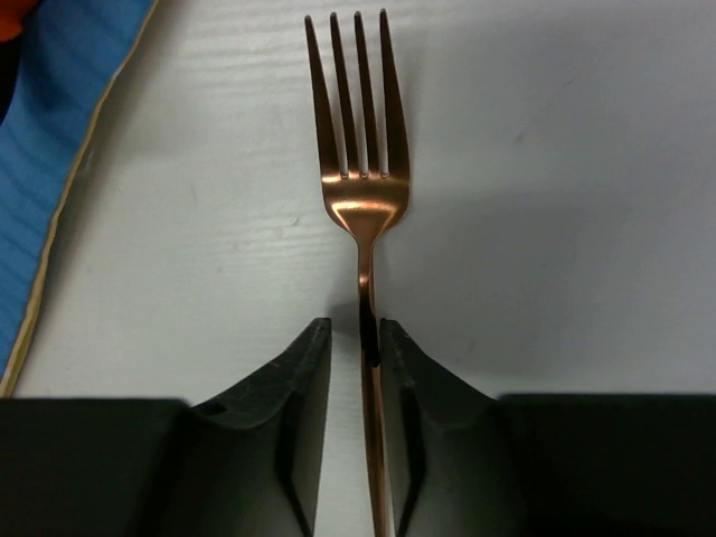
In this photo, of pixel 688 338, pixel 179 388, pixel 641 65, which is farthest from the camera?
pixel 179 388

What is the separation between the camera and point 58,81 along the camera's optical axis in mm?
123

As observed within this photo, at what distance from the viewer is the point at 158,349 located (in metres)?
0.170

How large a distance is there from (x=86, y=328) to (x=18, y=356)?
0.105ft

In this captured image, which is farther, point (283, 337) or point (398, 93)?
point (283, 337)

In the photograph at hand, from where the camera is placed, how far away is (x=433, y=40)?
115 millimetres

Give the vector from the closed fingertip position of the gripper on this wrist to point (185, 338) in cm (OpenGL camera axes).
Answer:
(-6.4, -0.6, -1.7)

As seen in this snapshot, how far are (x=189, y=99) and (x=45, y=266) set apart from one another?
0.079 m

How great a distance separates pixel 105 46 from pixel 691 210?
167 mm

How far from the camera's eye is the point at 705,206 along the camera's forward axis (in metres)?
0.120

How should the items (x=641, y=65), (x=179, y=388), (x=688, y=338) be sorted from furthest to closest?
(x=179, y=388) → (x=688, y=338) → (x=641, y=65)

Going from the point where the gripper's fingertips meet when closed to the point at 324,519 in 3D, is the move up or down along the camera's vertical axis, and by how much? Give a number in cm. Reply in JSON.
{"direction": "down", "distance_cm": 9.0}

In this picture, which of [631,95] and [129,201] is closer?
[631,95]

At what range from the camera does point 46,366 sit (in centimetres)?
18.4

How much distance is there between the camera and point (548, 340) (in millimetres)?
142

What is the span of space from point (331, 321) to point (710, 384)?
12.4cm

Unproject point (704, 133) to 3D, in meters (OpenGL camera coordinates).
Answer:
(0.091, 0.035, -0.113)

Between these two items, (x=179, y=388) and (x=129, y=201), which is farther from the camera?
(x=179, y=388)

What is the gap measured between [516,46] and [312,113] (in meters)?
0.057

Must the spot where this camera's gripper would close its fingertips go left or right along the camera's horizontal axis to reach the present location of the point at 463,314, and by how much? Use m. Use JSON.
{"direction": "right", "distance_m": 0.036}

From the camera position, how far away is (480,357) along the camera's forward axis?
14.9 cm

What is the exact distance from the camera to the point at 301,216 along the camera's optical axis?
0.460 feet

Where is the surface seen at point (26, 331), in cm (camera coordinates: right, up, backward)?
(-12.6, -2.5, -16.7)

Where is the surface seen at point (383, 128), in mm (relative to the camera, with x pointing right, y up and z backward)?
(8, 39, -124)

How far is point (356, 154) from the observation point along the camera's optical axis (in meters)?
0.125

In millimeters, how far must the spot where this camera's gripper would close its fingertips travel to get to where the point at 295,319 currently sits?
21

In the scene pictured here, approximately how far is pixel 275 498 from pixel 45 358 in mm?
164
